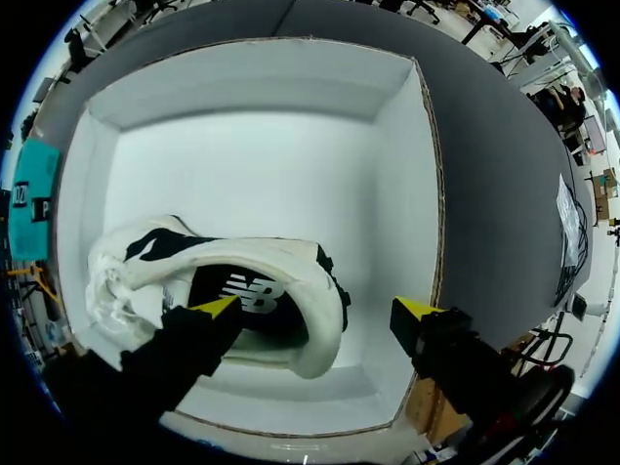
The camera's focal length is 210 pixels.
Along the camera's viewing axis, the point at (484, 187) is 9 in out.
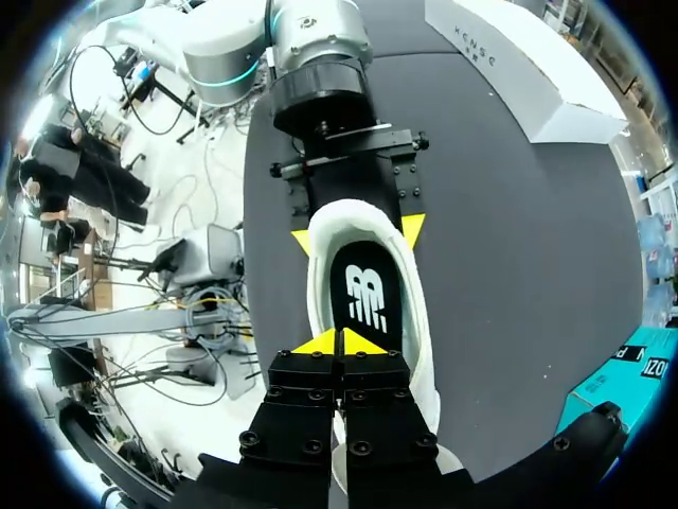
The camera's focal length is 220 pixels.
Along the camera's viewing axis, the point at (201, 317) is 32 in out.
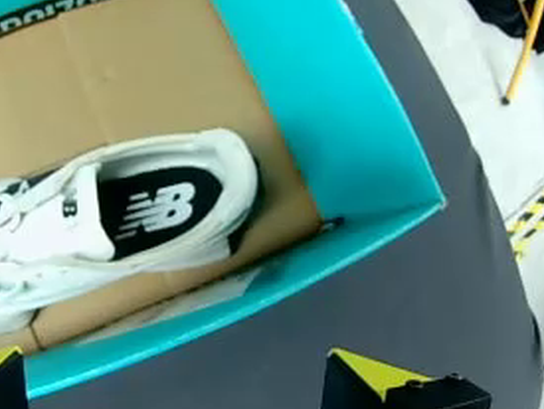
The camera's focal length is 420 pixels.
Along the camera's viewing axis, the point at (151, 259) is 9 in out.
